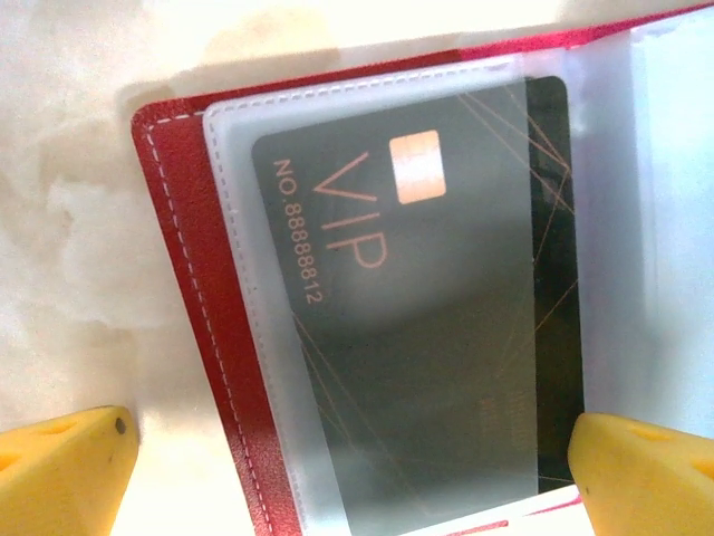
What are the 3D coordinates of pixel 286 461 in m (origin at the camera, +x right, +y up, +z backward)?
(-0.014, -0.041, -0.094)

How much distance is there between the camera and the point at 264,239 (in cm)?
8.0

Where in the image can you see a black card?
(446, 336)

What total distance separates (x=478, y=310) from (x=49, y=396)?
91 millimetres

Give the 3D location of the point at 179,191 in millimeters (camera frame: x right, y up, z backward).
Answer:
(-31, 14, -79)

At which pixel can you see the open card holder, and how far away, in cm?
(184, 280), 8.4 cm

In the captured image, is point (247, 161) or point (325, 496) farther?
point (325, 496)

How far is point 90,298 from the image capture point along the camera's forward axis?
0.088 metres

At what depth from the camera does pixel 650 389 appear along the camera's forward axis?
0.288ft

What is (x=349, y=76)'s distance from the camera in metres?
0.077

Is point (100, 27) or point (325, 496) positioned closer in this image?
point (100, 27)

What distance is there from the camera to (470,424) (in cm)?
9.3

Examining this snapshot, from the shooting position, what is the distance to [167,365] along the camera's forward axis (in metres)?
0.093

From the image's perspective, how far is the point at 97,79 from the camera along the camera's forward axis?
0.078 metres

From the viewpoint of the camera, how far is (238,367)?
0.290ft

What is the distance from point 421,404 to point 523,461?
0.030 meters

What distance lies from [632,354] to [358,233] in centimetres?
6.0

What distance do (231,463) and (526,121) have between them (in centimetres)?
9.4
